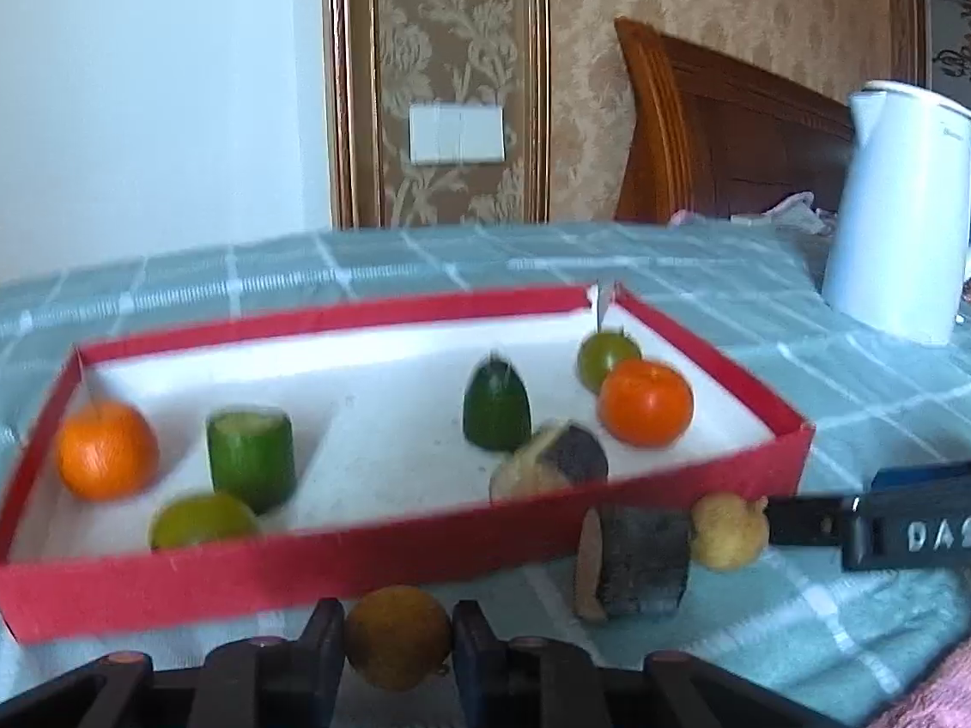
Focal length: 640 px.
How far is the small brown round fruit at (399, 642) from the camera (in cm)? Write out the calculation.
True span ≈ 2.4 cm
Edges: (399, 585), (399, 692)
Span in pixels = 692 − 585 = 107 px
Distance from the camera = focal length × true span / span in pixels = 640 × 2.4 / 107 = 14.4 cm
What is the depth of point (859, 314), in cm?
46.2
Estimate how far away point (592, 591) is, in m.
0.180
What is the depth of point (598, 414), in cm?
28.1
